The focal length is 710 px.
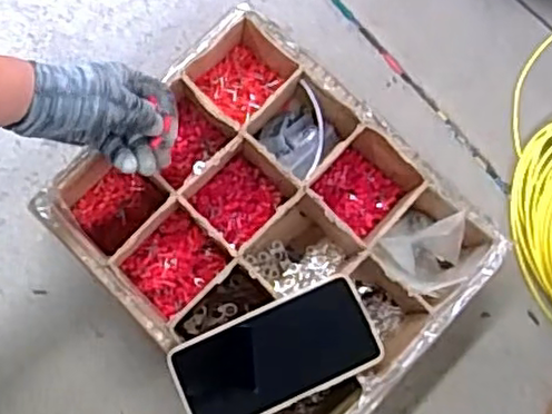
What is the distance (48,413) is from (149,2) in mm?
429

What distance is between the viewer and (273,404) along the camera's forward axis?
0.591 m

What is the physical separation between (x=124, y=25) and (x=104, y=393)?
37.6cm

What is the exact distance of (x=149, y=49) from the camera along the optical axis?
73.9 centimetres

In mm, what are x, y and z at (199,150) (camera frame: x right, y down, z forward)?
(-75, -55, 688)

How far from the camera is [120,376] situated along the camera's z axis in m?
0.696

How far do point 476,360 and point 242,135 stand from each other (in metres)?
0.319

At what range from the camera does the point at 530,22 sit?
75.9cm

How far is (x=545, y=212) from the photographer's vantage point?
0.742 m

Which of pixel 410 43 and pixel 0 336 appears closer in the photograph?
pixel 0 336

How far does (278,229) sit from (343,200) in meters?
0.068

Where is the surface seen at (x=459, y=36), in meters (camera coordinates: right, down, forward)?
(0.197, -0.185, 0.766)

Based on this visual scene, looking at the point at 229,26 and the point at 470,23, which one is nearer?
the point at 229,26

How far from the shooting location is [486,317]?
73.1 cm

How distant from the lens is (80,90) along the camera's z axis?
0.521 meters

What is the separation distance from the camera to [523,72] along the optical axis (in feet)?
2.491

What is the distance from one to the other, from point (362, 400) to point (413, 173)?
0.206m

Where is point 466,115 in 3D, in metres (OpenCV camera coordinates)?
(0.201, -0.098, 0.760)

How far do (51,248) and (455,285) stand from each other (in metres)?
0.381

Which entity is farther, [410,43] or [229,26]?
[410,43]

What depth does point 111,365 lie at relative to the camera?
697 millimetres
